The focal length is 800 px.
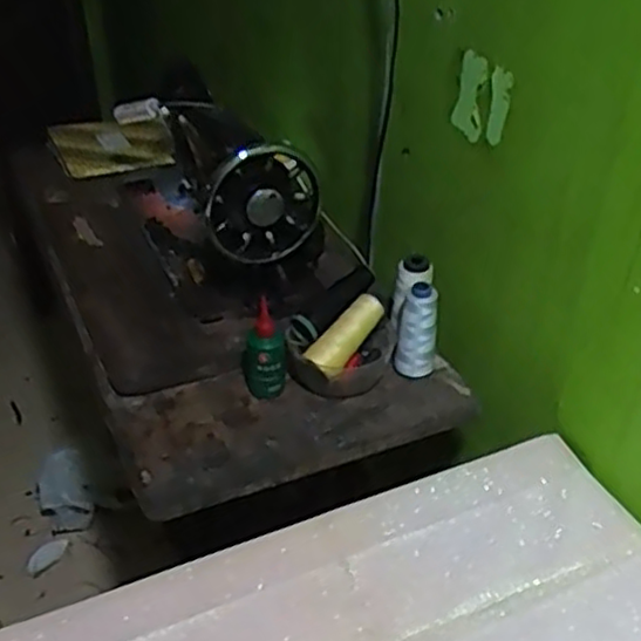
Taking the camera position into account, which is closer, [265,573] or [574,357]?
[265,573]

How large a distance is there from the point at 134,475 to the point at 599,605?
46.8cm

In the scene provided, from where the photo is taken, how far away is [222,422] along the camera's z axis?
85.9 cm

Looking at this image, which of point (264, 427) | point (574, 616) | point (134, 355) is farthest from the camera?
point (134, 355)

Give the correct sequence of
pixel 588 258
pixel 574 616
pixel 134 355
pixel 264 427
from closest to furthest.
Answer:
pixel 574 616, pixel 588 258, pixel 264 427, pixel 134 355

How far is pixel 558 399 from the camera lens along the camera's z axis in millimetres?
827

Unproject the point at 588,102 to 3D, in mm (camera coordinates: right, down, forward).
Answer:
(232, -186, 705)

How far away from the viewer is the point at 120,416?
34.87 inches

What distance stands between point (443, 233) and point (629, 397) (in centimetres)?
32.6

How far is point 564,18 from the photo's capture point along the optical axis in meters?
0.715

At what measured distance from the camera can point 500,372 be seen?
906 mm

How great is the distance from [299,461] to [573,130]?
1.365ft

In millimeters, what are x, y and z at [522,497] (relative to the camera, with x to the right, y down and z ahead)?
(194, 170, 753)

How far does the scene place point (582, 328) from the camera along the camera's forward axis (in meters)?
0.773

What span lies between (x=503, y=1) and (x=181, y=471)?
54.7 cm

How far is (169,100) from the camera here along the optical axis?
1054 millimetres

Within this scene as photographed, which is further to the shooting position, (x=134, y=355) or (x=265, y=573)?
(x=134, y=355)

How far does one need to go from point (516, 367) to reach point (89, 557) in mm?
1082

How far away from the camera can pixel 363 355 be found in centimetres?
91.5

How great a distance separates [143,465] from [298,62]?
2.057 feet

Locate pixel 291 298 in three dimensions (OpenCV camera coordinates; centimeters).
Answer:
(-3.5, -2.6, 99.6)

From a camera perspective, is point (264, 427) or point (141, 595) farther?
point (264, 427)

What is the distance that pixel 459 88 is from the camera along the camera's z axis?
2.811 feet
